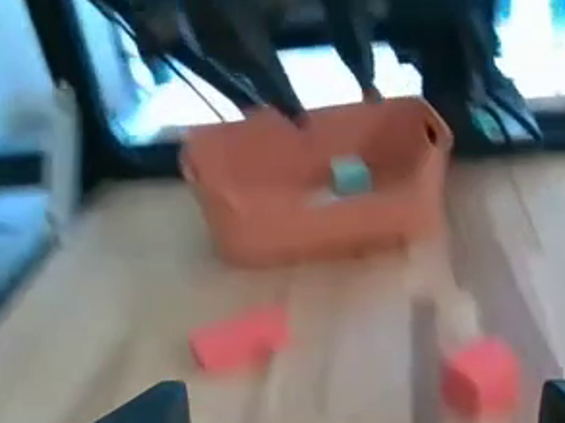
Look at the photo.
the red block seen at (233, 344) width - 3.4 centimetres.
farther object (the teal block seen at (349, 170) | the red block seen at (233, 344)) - The teal block.
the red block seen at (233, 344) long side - 6.2 centimetres.
